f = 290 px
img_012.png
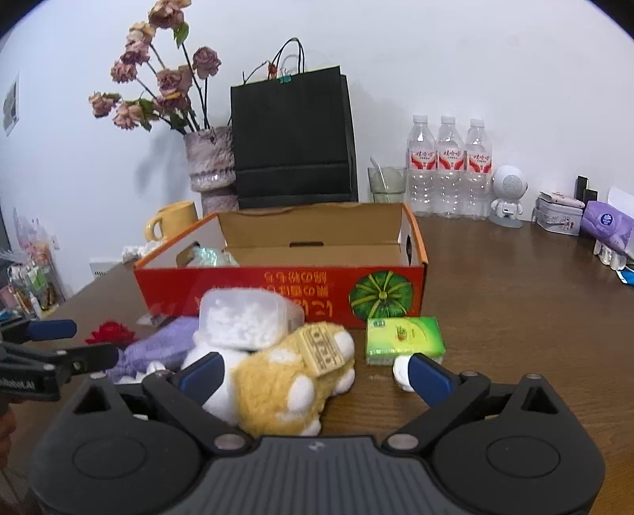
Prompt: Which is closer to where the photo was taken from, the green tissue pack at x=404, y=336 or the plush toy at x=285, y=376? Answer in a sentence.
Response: Checking the green tissue pack at x=404, y=336 against the plush toy at x=285, y=376, the one with less depth is the plush toy.

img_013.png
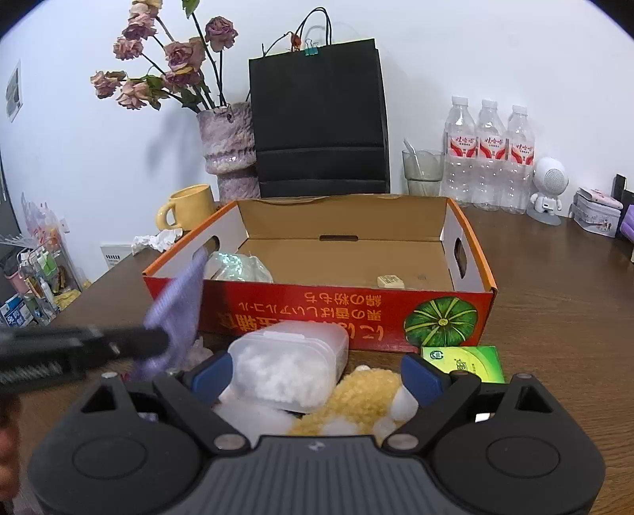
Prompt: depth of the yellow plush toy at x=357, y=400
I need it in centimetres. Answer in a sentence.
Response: The image puts the yellow plush toy at x=357, y=400 at a depth of 15.3 cm.

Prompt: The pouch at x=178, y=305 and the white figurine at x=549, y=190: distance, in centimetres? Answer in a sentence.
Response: The pouch at x=178, y=305 and the white figurine at x=549, y=190 sit about 64.4 cm from each other.

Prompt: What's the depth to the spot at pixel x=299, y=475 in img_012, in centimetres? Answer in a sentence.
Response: The spot at pixel x=299, y=475 in img_012 sits 4.6 cm from the camera.

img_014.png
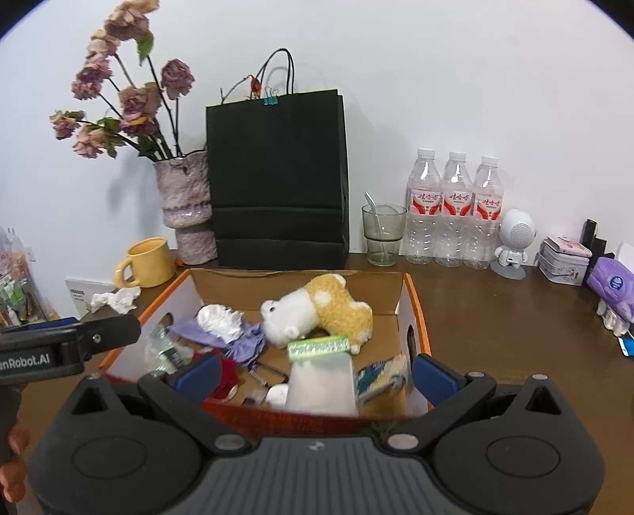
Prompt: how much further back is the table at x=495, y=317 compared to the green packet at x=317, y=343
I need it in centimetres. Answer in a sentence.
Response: The difference in camera distance, the table at x=495, y=317 minus the green packet at x=317, y=343, is 9.9 cm.

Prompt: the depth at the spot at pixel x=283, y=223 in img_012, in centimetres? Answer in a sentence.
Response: The image puts the spot at pixel x=283, y=223 in img_012 at a depth of 49.0 cm.

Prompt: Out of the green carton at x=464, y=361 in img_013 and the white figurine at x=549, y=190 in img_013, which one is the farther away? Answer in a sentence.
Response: Comparing how far the green carton at x=464, y=361 in img_013 and the white figurine at x=549, y=190 in img_013 are from the camera, the farther is the white figurine.

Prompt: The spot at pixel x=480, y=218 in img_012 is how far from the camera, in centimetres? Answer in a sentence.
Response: Measured from the camera, the spot at pixel x=480, y=218 in img_012 is 58.4 cm away.

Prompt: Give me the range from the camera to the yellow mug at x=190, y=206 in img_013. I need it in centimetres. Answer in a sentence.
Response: The yellow mug at x=190, y=206 in img_013 appears at a camera distance of 55.0 cm.

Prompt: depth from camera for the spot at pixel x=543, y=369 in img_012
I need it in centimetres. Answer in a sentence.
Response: The camera is separated from the spot at pixel x=543, y=369 in img_012 by 20.4 cm.

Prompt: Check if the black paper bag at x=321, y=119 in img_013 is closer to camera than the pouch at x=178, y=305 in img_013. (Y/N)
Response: N.

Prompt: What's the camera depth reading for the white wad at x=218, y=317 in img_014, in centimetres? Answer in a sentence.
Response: Looking through the camera, the white wad at x=218, y=317 in img_014 is about 35.4 cm away.

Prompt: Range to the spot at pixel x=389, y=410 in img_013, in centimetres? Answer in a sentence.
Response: Looking through the camera, the spot at pixel x=389, y=410 in img_013 is about 14.4 cm away.

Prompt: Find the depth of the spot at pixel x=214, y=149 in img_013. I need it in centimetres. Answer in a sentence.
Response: From where the picture was taken, the spot at pixel x=214, y=149 in img_013 is about 55.1 cm away.

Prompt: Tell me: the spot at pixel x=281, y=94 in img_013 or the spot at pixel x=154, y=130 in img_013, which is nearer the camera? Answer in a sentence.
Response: Depth-wise, of the spot at pixel x=281, y=94 in img_013 and the spot at pixel x=154, y=130 in img_013, the nearer is the spot at pixel x=281, y=94 in img_013.

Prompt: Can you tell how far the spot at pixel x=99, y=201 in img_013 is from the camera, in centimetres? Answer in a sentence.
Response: The distance between the lens and the spot at pixel x=99, y=201 in img_013 is 94.4 cm.

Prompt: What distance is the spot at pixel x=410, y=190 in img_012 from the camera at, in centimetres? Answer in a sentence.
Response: The image puts the spot at pixel x=410, y=190 in img_012 at a depth of 60.1 cm.

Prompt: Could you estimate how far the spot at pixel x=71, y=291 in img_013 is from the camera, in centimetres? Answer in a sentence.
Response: The depth at the spot at pixel x=71, y=291 in img_013 is 133.9 cm.

